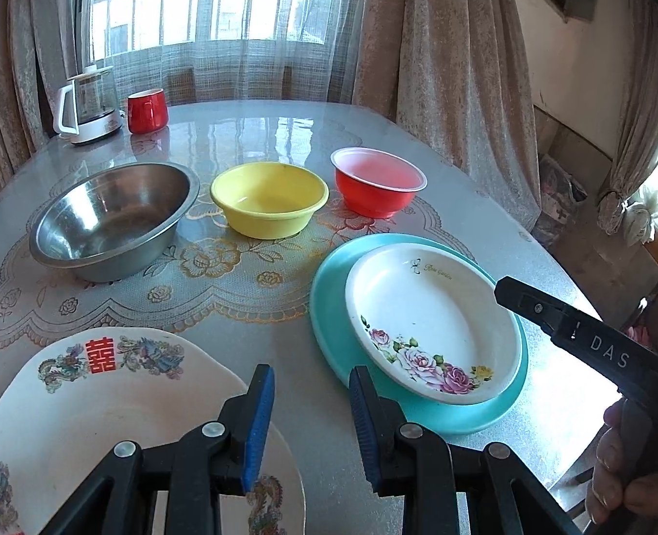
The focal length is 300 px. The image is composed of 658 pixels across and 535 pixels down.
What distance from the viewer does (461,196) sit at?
1.495 feet

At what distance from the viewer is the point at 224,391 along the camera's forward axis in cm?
13.8

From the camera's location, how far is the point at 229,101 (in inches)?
28.14

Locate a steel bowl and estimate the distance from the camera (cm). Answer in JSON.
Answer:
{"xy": [113, 220], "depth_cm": 25.7}

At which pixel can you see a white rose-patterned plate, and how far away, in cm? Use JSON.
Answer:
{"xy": [429, 325], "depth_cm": 22.9}

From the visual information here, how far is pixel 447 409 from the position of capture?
0.18 m

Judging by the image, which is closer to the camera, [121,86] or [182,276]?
[182,276]

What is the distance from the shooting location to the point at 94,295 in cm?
19.9

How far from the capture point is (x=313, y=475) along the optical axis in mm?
141

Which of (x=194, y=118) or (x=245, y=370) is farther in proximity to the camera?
(x=194, y=118)

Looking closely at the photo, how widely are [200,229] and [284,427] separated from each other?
21.1cm

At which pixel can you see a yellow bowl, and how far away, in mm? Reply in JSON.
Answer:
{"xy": [269, 203], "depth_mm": 326}

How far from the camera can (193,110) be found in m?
0.63

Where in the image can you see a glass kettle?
[87, 104]

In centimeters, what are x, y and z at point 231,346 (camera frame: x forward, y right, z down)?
(19.5, -6.8, 5.5)

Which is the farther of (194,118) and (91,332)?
(194,118)

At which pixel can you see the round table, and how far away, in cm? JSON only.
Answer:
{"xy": [264, 125], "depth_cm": 55.7}

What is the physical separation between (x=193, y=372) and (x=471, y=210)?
1.431 feet

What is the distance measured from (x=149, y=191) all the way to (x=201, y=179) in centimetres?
9.9

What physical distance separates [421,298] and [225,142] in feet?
1.37

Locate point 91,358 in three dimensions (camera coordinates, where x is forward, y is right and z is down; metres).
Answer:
(0.130, -0.141, 0.051)

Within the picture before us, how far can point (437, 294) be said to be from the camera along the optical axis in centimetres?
25.8

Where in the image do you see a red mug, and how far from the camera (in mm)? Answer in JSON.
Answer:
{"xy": [146, 109], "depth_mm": 448}
